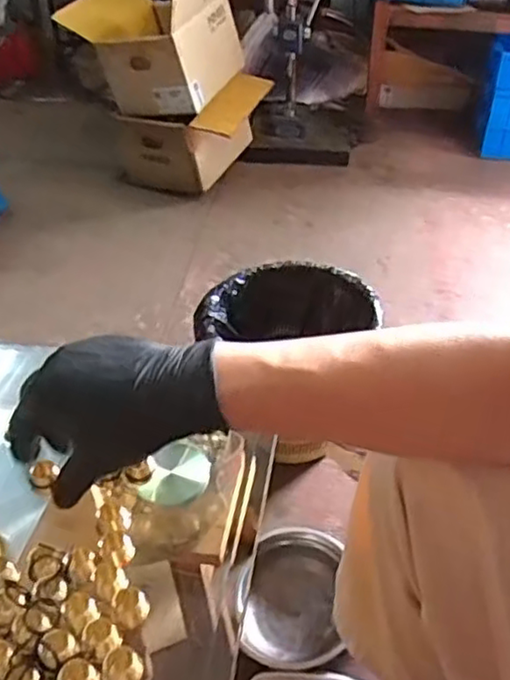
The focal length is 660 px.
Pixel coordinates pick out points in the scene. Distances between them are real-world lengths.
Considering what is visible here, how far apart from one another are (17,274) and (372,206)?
0.909m

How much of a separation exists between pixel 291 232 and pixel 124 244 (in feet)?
1.317

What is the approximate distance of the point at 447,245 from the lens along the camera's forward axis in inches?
62.92

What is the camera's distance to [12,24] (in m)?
2.358

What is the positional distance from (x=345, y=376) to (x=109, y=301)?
1.134 m

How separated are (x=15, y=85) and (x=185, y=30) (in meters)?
1.067

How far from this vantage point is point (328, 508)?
3.360ft

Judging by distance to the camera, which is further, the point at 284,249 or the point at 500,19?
the point at 500,19

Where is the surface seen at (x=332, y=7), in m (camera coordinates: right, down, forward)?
(0.257, -1.098, 2.113)

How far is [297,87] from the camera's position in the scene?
6.608 feet

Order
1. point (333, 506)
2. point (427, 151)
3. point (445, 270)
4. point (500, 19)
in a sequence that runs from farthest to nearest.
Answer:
point (427, 151), point (500, 19), point (445, 270), point (333, 506)

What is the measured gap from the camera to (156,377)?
399 mm

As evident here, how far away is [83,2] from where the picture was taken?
1.651 meters

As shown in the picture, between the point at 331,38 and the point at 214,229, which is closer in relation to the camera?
the point at 214,229

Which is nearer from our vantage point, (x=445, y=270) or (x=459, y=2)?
(x=445, y=270)

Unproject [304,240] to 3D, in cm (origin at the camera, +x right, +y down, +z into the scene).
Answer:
(12.4, -24.6, 160.2)

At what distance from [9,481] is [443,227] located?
4.606ft

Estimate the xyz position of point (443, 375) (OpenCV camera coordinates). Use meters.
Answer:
(0.117, 0.022, 0.395)

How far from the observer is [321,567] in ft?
3.040

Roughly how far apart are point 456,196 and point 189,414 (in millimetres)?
1602

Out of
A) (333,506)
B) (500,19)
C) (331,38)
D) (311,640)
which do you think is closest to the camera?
(311,640)

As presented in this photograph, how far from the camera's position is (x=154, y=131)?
1.665 m

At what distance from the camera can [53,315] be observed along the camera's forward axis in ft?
4.695
